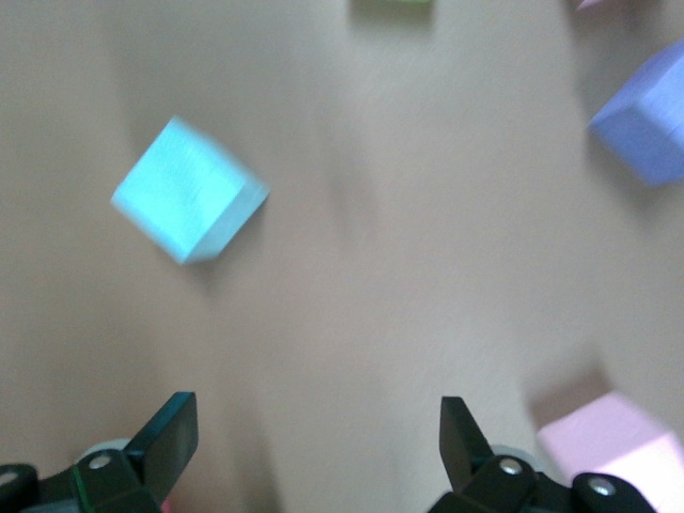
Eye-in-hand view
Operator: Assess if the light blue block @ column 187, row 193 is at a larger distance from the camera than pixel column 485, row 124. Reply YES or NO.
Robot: NO
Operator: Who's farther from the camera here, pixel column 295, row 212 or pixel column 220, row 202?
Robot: Pixel column 295, row 212
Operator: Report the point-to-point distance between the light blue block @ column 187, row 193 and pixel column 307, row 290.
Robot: 4.3 inches
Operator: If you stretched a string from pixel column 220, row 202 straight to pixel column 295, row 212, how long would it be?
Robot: 2.8 inches
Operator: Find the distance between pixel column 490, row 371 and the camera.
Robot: 12.1 inches
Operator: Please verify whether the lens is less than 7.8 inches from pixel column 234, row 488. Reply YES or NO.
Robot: NO
